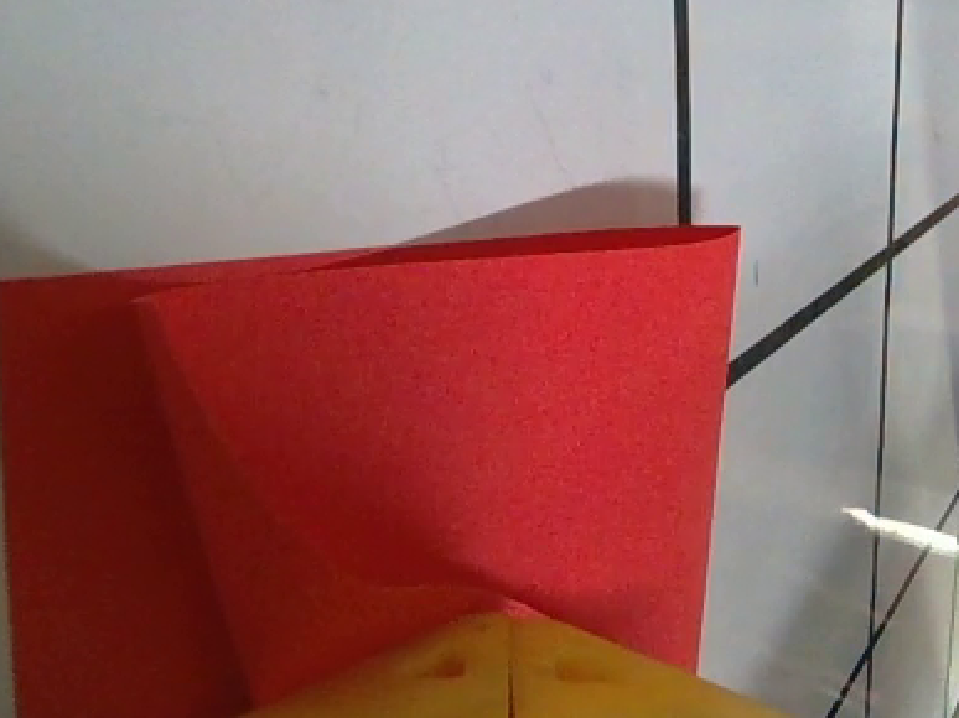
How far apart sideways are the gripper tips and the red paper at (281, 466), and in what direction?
1.7 centimetres to the left
